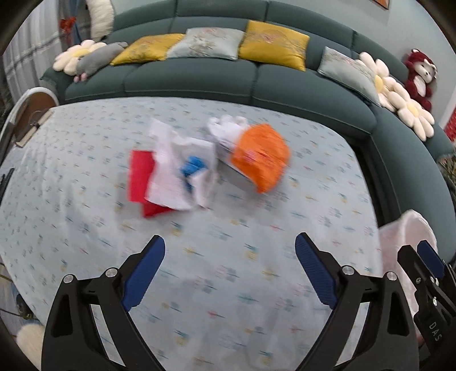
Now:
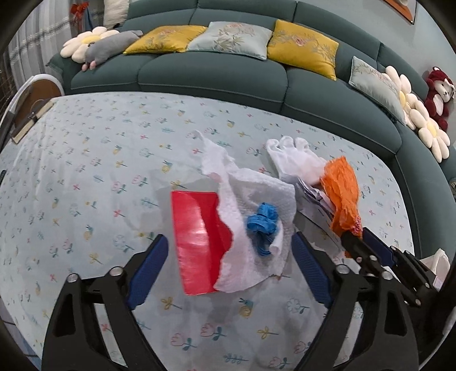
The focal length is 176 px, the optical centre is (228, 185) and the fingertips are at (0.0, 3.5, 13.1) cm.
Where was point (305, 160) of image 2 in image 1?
[234, 129]
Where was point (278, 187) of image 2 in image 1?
[202, 144]
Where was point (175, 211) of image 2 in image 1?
[133, 163]
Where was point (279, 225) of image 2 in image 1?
[203, 170]
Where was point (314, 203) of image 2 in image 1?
[228, 152]
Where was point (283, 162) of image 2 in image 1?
[216, 132]
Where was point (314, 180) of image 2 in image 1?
[237, 140]
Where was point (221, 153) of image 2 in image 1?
[167, 129]
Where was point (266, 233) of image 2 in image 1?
[188, 173]
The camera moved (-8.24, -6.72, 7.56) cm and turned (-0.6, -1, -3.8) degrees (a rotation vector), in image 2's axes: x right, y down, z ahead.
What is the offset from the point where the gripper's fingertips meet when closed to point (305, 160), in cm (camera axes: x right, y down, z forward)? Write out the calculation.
In image 1: (234, 129)
Lens distortion: too large to triangulate
Depth by eye ≈ 22.4 cm
Right of the camera ≈ 10.5 cm
Down from the camera ≈ -3.4 cm
Offset = (right, down, depth) - fingertips = (10.5, -3.4, 22.4) - (0.0, 3.5, 13.1) = (10.5, -6.9, 9.3) cm
If I closed now, would that point be between the fingertips? no
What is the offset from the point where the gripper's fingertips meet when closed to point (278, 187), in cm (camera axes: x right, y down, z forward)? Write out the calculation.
In image 1: (202, 144)
Lens distortion: small
With the camera's turn undone = (202, 144) rotated by (0.6, 1, 3.8) degrees = (208, 141)
Disparity in x = 208 - 278 = -70 px
Pixels from centre = 208 - 228 = -20 px
Depth = (focal length × move right - pixels from centre × move ahead) / disparity = (176 × (-8.24) - (-20) × 7.56) / (-70) = (-1450.24 - (-151.2)) / (-70) = -1299.04 / (-70) = 18.6 cm
Right of the camera = (x - centre x) × depth / focal length = (278 - 228) × 18.6 / 176 = 5.3 cm
Down from the camera = (y - centre y) × depth / focal length = (187 - 185) × 18.6 / 176 = 0.2 cm
Offset = (right, down, depth) - fingertips = (5.3, 0.2, 18.6) - (0.0, 3.5, 13.1) = (5.3, -3.3, 5.5) cm
If I closed now, would that point be between the fingertips? no
